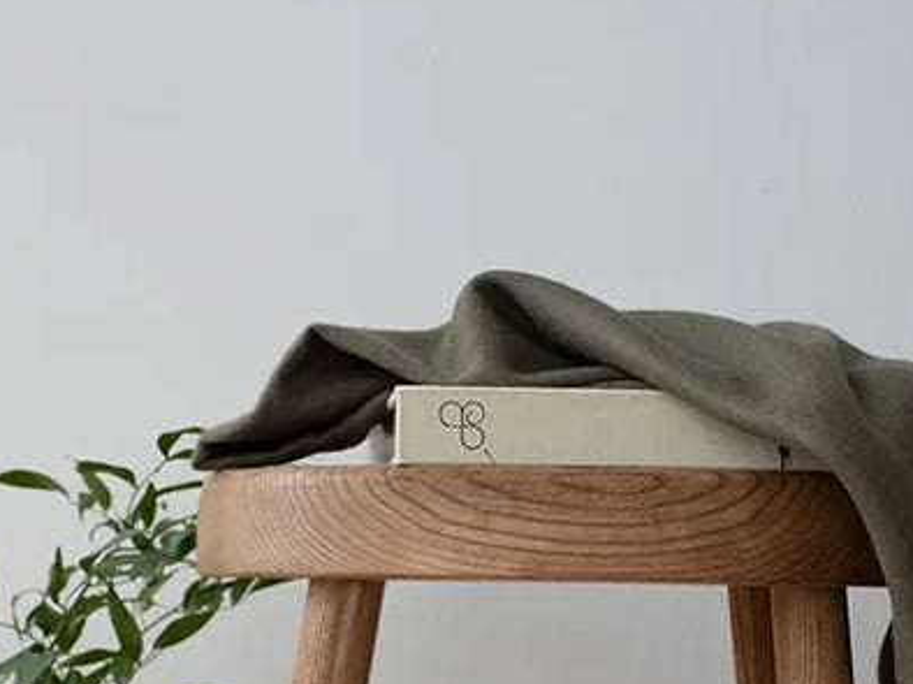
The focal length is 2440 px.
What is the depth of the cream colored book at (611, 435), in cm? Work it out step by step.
Edge pixels: (390, 440), (778, 448)
Actual span ≈ 17.6 cm
Apparent span = √((778 - 390)² + (448 - 440)²) = 388 px
Distance from the camera = focal length · actual span / apparent span = 2440 · 17.6 / 388 = 110.7 cm
